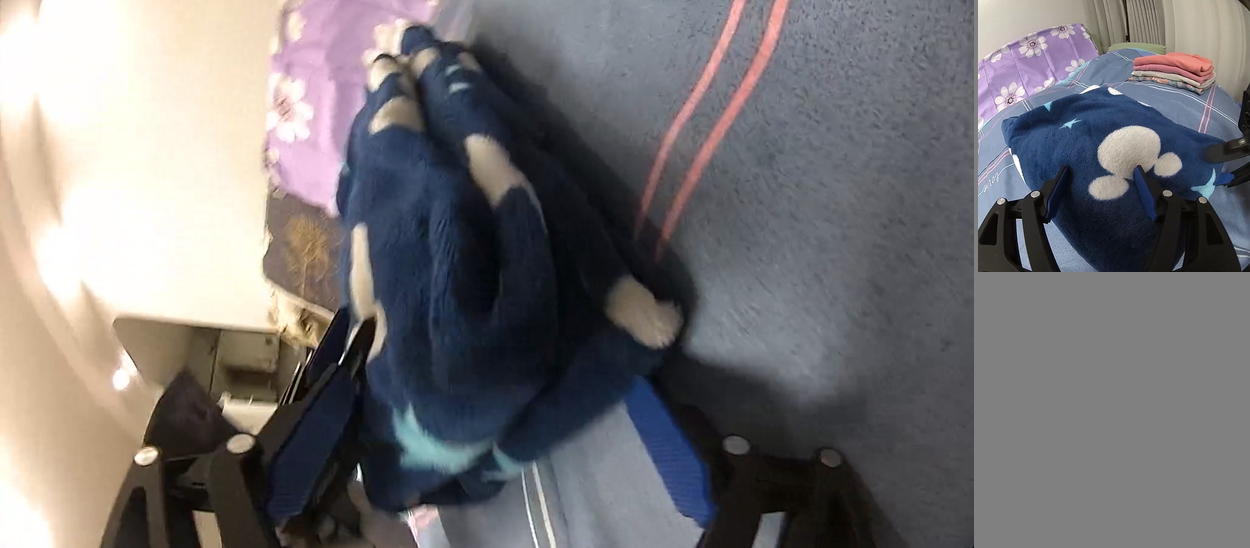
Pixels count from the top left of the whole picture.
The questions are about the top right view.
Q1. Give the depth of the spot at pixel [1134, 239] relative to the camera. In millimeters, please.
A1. 75

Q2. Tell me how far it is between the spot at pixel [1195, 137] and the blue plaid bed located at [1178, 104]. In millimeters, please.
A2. 166

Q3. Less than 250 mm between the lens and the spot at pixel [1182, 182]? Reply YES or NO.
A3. YES.

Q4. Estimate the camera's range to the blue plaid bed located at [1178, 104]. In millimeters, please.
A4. 272

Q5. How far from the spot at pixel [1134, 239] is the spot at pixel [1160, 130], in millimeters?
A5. 113

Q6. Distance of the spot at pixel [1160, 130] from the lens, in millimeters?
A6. 137

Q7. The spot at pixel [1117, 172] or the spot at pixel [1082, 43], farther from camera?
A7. spot at pixel [1082, 43]

